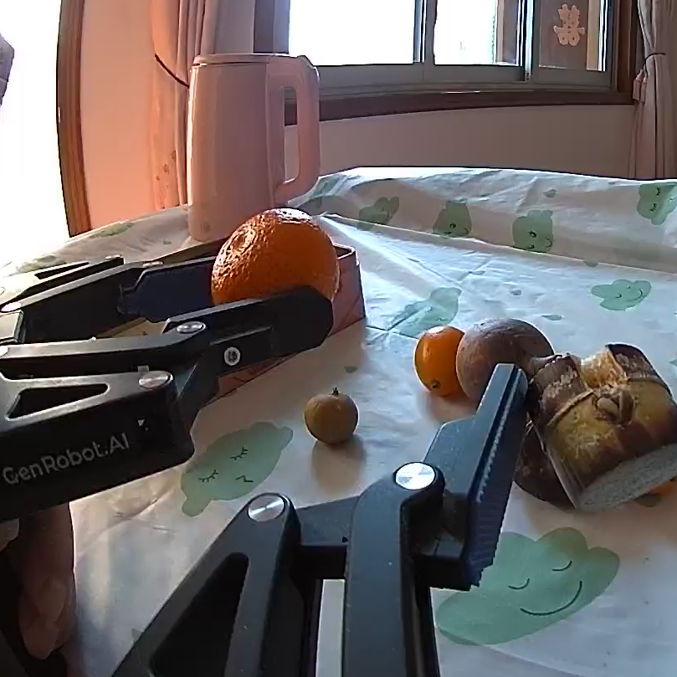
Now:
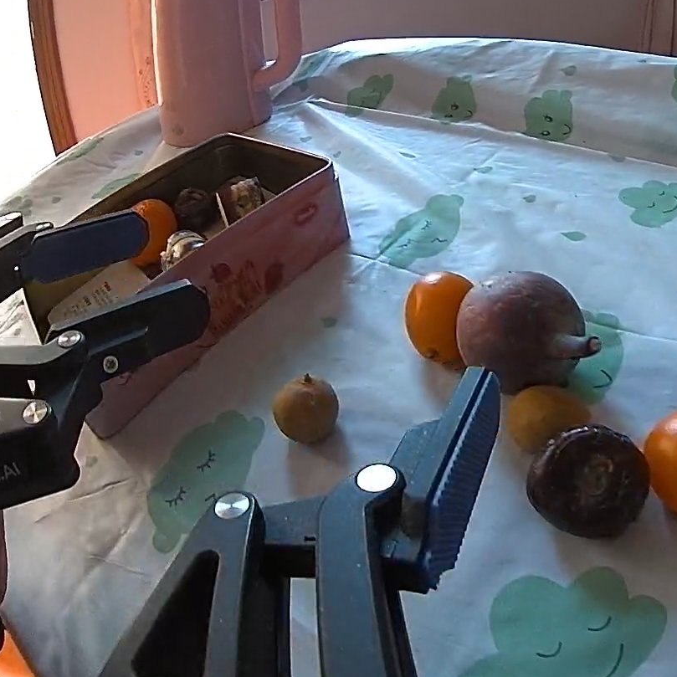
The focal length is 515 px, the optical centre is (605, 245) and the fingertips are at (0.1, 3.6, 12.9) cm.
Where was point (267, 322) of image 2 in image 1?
[296, 368]
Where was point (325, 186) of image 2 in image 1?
[348, 269]
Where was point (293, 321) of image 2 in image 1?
[319, 367]
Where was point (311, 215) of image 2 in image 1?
[337, 290]
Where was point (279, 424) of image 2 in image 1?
[309, 425]
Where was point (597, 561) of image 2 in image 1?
[562, 523]
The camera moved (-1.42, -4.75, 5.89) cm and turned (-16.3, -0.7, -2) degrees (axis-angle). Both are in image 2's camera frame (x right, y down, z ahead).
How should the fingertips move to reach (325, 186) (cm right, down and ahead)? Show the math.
Same point in image 1: (348, 269)
Lens distortion: too large to triangulate
Estimated depth ≈ 25.1 cm
Right of the camera ≈ -15.4 cm
Down from the camera ≈ -3.2 cm
Offset = (right, down, depth) − fingertips = (-15.4, -3.2, 25.1) − (0.1, 3.6, 12.9) = (-15.5, -6.8, 12.2) cm
Would closing now pinch that exact spot? no
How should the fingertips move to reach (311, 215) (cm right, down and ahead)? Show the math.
Same point in image 1: (337, 290)
Lens distortion: too large to triangulate
Estimated depth ≈ 24.6 cm
Right of the camera ≈ -15.9 cm
Down from the camera ≈ -1.6 cm
Offset = (right, down, depth) − fingertips = (-15.9, -1.6, 24.6) − (0.1, 3.6, 12.9) = (-16.0, -5.2, 11.7) cm
Would closing now pinch that exact spot? no
